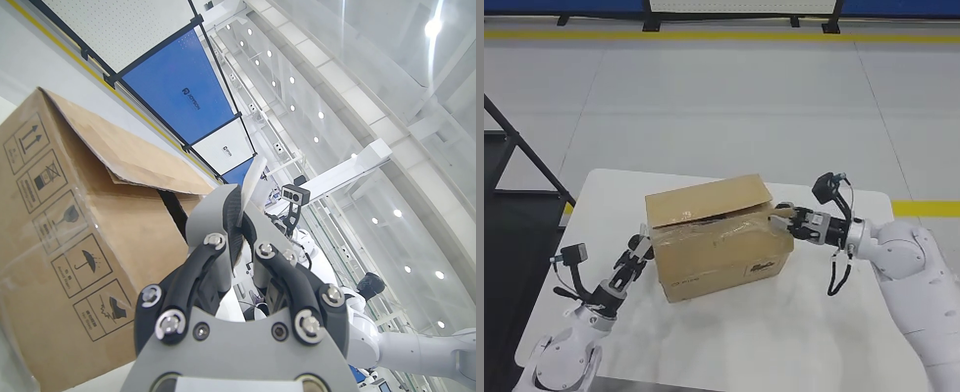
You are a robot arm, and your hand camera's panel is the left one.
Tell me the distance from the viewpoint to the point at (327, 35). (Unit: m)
7.66
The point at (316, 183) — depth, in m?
7.52
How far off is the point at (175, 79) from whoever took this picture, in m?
2.19
